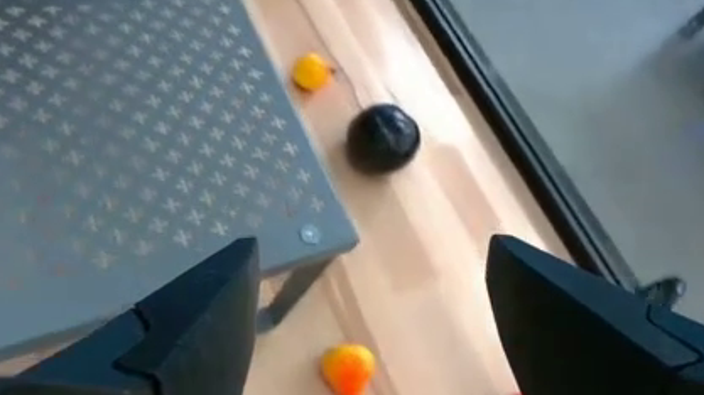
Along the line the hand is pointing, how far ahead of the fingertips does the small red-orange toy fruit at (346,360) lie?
18.5 cm
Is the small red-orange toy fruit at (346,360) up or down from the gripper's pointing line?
down
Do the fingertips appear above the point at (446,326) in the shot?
yes
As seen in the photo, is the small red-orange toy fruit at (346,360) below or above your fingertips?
below
